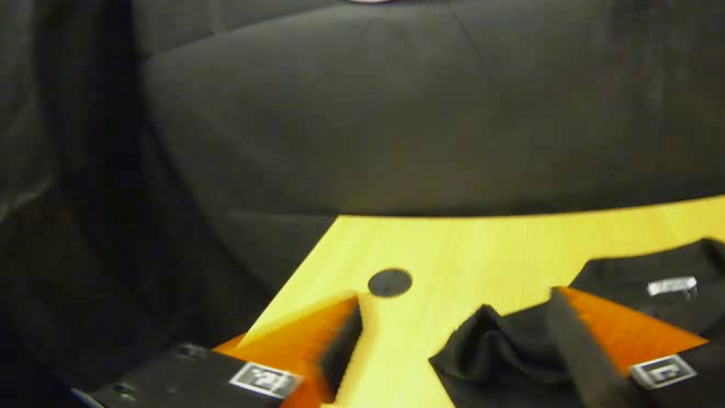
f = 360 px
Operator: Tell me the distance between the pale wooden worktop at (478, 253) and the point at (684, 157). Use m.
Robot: The pale wooden worktop at (478, 253) and the point at (684, 157) are 0.323 meters apart.
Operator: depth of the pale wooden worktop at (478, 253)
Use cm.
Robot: The estimated depth of the pale wooden worktop at (478, 253) from the camera is 40.1 centimeters.
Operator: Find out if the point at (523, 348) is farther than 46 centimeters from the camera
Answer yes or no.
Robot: No.
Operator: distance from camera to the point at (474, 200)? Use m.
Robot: The point at (474, 200) has a depth from the camera of 0.464 meters.
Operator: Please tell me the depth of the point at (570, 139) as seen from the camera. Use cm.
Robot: The z-distance from the camera to the point at (570, 139) is 36.5 centimeters.
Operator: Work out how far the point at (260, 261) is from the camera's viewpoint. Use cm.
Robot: In this image, the depth of the point at (260, 261) is roughly 71.3 centimeters.
